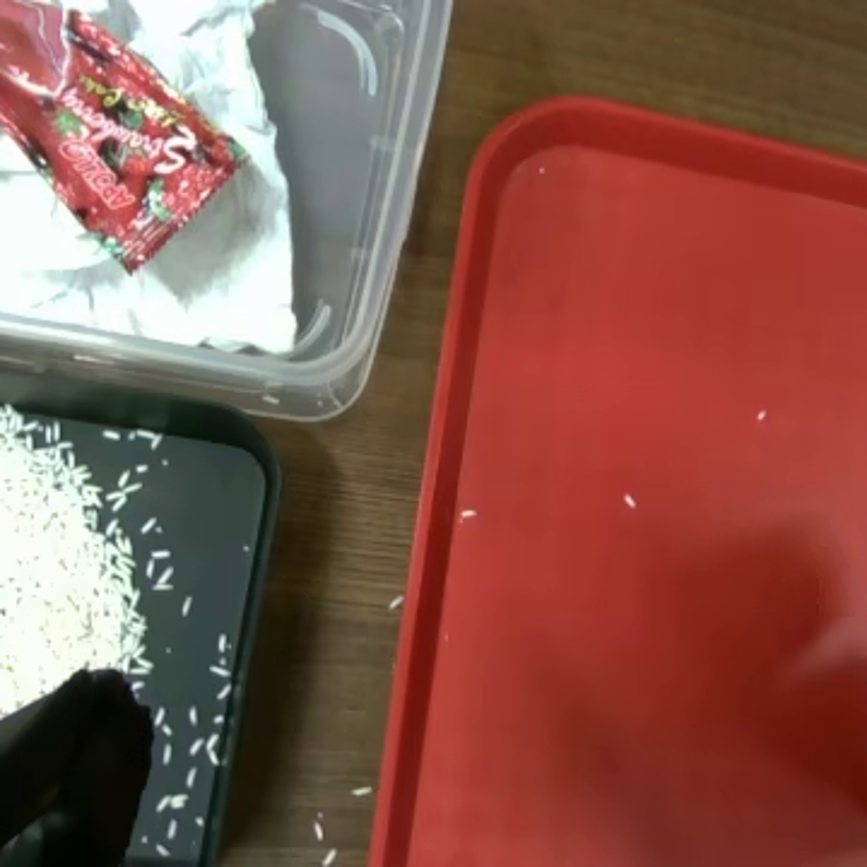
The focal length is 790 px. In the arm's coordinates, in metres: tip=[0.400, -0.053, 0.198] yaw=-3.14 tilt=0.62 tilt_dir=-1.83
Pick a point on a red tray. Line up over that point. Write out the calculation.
Red tray: pixel (769, 437)
Spot straight below the gripper: (421, 602)
Error right in the picture ~ 0.145 m
Error up in the picture ~ 0.068 m
Picture right, in the arm's axes = (cos(yaw), sin(yaw)) = (cos(-3.14), sin(-3.14)) = (-1.000, -0.002)
Picture up, in the arm's axes = (-sin(yaw), cos(yaw)) = (0.002, -1.000)
Move = error right * picture right + error up * picture up = 0.145 * (-1.000, -0.002) + 0.068 * (0.002, -1.000) = (-0.145, -0.068) m
Goal = tip + move = (0.400, -0.053) + (-0.145, -0.068) = (0.255, -0.121) m
Distance to move = sqrt((-0.145)**2 + (-0.068)**2) = 0.160 m
Lined up already (within 0.02 m)? 0.160 >= 0.02, so no
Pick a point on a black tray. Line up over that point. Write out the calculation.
Black tray: pixel (213, 492)
Spot straight below the gripper: (421, 602)
Error right in the picture ~ -0.076 m
Error up in the picture ~ 0.039 m
Picture right, in the arm's axes = (cos(yaw), sin(yaw)) = (cos(-3.14), sin(-3.14)) = (-1.000, -0.002)
Picture up, in the arm's axes = (-sin(yaw), cos(yaw)) = (0.002, -1.000)
Move = error right * picture right + error up * picture up = -0.076 * (-1.000, -0.002) + 0.039 * (0.002, -1.000) = (0.076, -0.039) m
Goal = tip + move = (0.400, -0.053) + (0.076, -0.039) = (0.476, -0.092) m
Distance to move = sqrt(0.076**2 + (-0.039)**2) = 0.085 m
Lined up already (within 0.02 m)? 0.085 >= 0.02, so no
